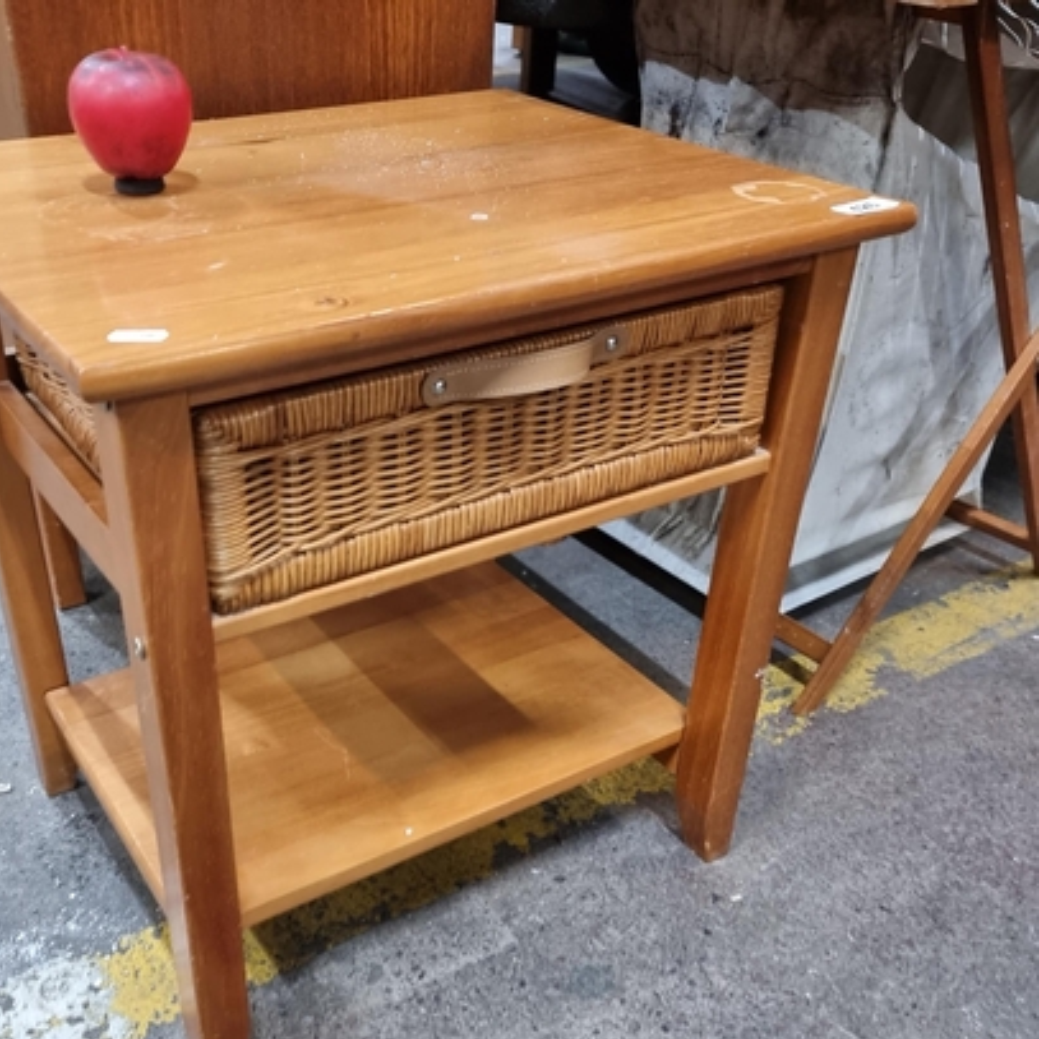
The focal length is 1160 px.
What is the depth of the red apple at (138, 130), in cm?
77.1
